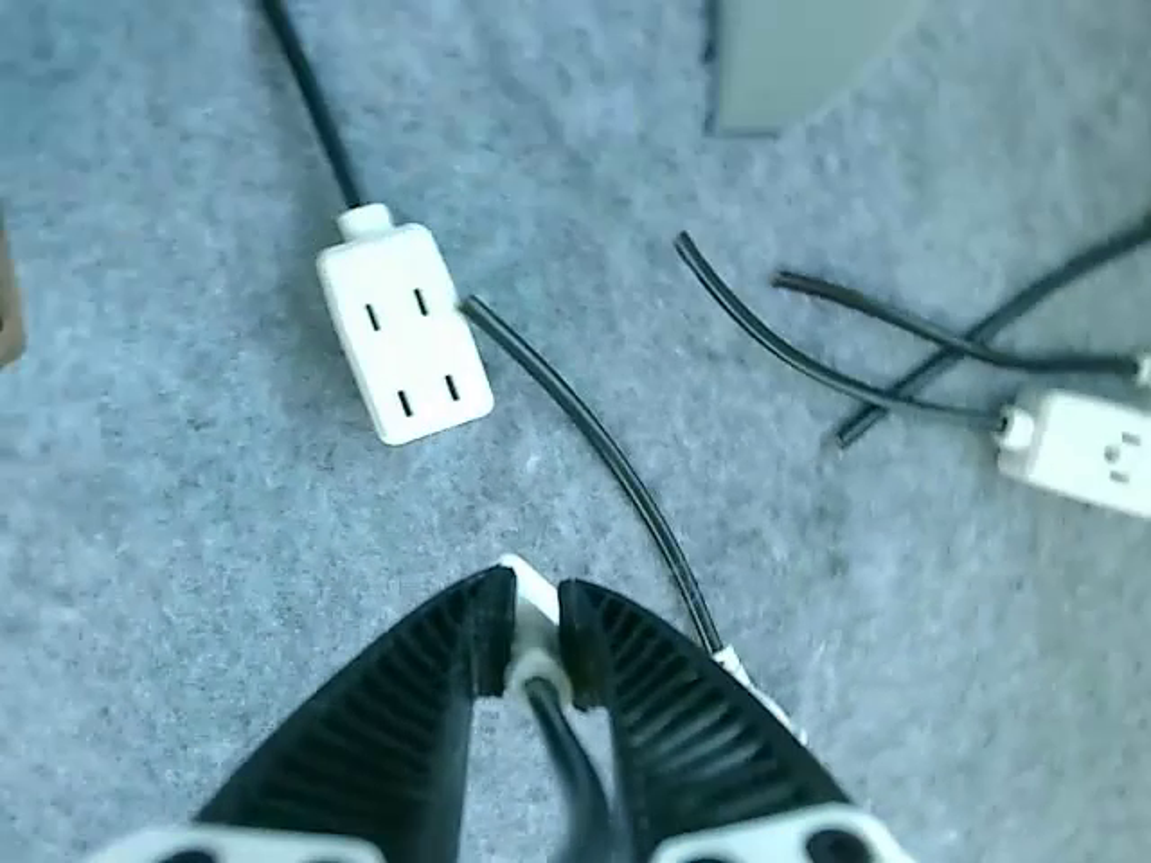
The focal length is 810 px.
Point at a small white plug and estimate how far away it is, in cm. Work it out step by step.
Pixel: (1072, 444)
Edges: (1068, 496), (1095, 397)
Size in pixels = √((1095 − 1068)² + (496 − 397)²) = 103 px
Real size ≈ 3.1 cm
Depth = focal length × real size / size in pixels = 810 × 3.1 / 103 = 24.4 cm
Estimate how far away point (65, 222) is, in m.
0.187
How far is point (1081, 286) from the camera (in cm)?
25.7
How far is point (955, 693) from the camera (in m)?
0.273
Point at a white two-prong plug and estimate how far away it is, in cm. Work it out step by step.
Pixel: (389, 288)
Edges: (358, 207), (440, 430)
Size in pixels = √((440 − 358)² + (430 − 207)²) = 238 px
Real size ≈ 5.6 cm
Depth = focal length × real size / size in pixels = 810 × 5.6 / 238 = 19.1 cm
